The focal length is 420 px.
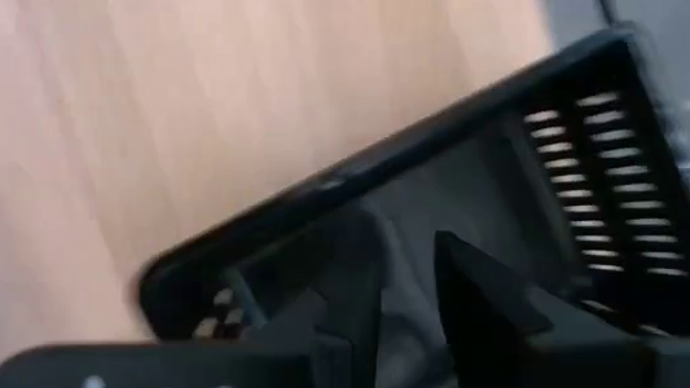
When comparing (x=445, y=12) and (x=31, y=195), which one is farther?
(x=31, y=195)

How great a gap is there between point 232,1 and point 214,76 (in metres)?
0.054

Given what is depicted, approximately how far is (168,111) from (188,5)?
73 millimetres

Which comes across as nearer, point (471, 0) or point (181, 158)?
point (471, 0)

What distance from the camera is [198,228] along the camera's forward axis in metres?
0.281

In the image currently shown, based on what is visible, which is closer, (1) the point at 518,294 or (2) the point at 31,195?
(1) the point at 518,294

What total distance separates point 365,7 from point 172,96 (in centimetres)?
15.1

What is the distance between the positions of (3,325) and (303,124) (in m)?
0.215

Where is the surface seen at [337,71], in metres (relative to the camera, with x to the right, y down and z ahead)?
(-0.005, -0.089, 0.306)

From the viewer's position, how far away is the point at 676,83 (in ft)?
4.566

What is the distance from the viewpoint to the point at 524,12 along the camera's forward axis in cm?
17.5

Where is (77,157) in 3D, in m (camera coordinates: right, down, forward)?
(-0.163, -0.023, 0.263)

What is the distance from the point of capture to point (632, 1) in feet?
4.402

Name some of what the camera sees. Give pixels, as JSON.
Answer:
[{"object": "black basket", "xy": [470, 172]}]

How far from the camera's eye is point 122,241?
27.0 centimetres

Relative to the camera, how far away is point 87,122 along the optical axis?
26.5 centimetres

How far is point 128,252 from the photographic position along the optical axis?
27.1cm

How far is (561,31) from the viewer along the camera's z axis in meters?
1.260
